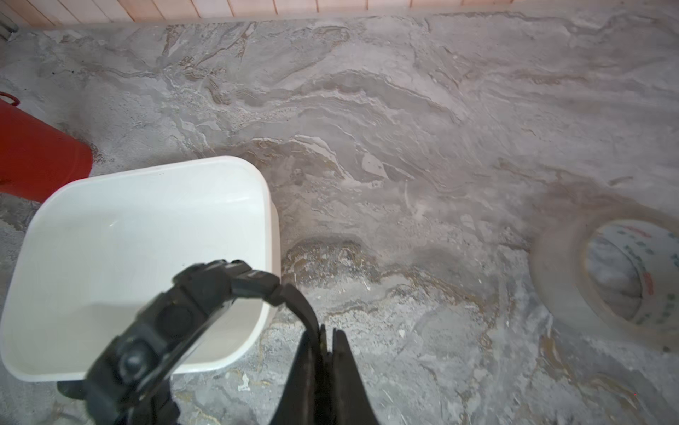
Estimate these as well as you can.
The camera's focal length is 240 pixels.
Question: depth of the tape roll at (x=605, y=279)
A) 8 inches
B) 3 inches
C) 5 inches
Answer: A

Question: How do the spot at pixel (x=143, y=30) and the storage box at (x=110, y=239) compare, which is closer to the camera?
A) the spot at pixel (x=143, y=30)
B) the storage box at (x=110, y=239)
Answer: B

Question: Kindly provide the distance between the tape roll at (x=605, y=279) and the storage box at (x=110, y=239).
A) 30 inches
B) 19 inches
C) 45 inches
Answer: B

